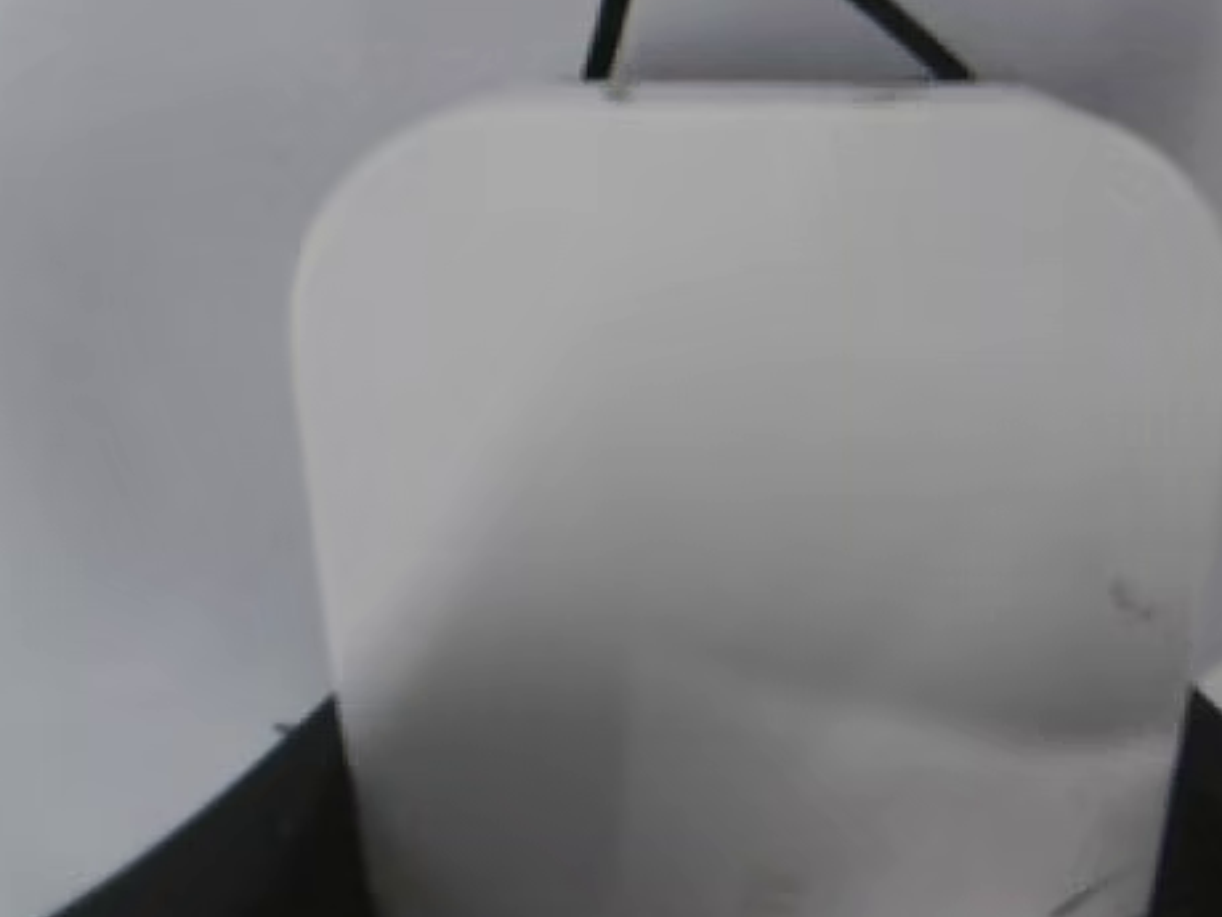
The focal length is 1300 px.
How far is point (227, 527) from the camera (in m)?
0.14
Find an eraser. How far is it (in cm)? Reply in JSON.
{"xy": [769, 540], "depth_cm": 9.1}
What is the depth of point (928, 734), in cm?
9.8
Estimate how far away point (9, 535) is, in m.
0.14
